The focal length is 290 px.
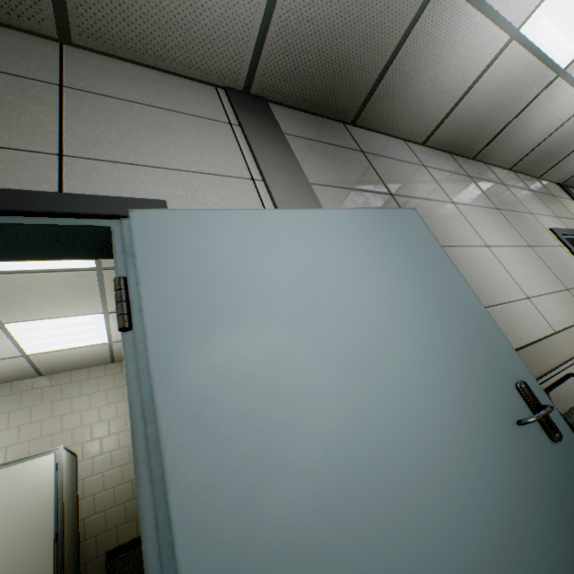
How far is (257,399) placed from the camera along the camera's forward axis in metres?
0.80

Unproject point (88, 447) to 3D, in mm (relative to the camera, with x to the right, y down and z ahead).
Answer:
(-3104, 2501, 4484)

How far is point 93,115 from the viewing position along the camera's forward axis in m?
1.30

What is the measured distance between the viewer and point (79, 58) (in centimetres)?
148

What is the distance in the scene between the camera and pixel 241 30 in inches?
66.0

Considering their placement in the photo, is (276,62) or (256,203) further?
(276,62)

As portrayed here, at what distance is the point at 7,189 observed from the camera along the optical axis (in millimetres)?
931

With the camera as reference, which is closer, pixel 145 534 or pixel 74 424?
pixel 145 534

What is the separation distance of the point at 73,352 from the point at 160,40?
4.41 metres

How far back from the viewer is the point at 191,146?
1.47 metres

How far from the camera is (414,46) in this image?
6.88 ft

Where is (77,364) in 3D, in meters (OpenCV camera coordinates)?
(-3.47, 1.29, 4.76)

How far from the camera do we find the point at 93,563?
3877mm

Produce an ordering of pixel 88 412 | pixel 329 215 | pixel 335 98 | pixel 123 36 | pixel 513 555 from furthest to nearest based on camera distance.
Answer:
pixel 88 412
pixel 335 98
pixel 123 36
pixel 329 215
pixel 513 555

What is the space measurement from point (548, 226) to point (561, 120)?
4.36 feet

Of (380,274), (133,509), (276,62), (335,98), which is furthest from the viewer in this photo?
(133,509)

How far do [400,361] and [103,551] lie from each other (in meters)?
5.37

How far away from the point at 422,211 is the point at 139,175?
1.93m

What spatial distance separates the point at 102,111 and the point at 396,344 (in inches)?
65.4

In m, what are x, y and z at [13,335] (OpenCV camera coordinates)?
(-3.32, 0.59, 3.49)

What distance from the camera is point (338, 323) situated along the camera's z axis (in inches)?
40.6

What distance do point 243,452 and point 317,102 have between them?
7.87 ft

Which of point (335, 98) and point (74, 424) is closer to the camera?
point (335, 98)
